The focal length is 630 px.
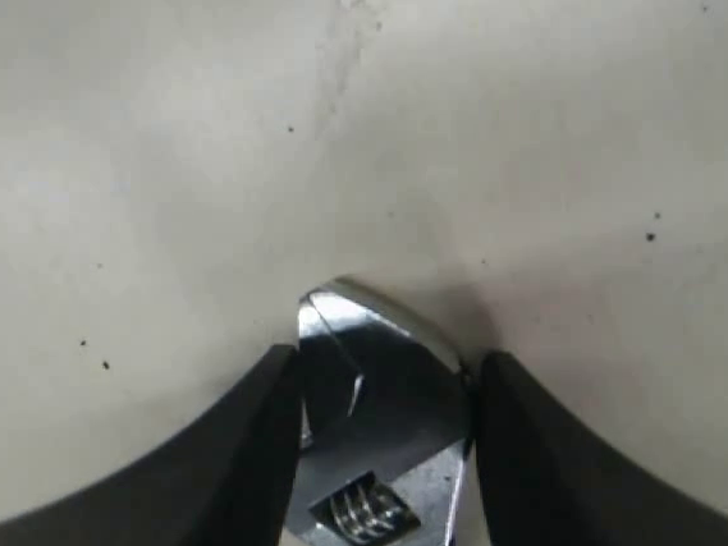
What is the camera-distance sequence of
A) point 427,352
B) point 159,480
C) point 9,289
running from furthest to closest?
point 9,289, point 427,352, point 159,480

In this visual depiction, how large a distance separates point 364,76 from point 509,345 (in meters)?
0.055

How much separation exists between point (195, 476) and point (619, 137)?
81 millimetres

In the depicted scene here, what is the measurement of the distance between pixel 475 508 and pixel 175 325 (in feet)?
0.225

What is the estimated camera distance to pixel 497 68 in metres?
0.103

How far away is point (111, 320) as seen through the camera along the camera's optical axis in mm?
128

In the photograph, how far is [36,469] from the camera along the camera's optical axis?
0.143 meters

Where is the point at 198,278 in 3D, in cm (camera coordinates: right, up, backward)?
(-3.2, -0.1, -12.3)

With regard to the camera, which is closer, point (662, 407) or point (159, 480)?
point (159, 480)

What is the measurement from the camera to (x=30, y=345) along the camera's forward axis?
0.438 feet

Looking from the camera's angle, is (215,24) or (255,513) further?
(215,24)

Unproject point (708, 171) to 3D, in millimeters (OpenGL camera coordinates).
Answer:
(56, 17, -102)

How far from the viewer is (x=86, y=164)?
120 millimetres

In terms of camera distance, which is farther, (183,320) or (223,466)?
(183,320)

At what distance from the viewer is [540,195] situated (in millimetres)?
108

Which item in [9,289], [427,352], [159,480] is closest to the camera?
[159,480]

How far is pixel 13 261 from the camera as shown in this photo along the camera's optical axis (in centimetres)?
12.8

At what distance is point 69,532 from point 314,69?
0.255 ft

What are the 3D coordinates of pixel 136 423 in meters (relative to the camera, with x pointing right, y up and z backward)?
(-0.047, -0.031, -0.135)

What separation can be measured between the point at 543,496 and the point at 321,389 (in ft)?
0.134

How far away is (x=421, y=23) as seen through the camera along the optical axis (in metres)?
0.103

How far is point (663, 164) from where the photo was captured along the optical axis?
0.337ft

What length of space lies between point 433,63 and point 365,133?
0.054 feet
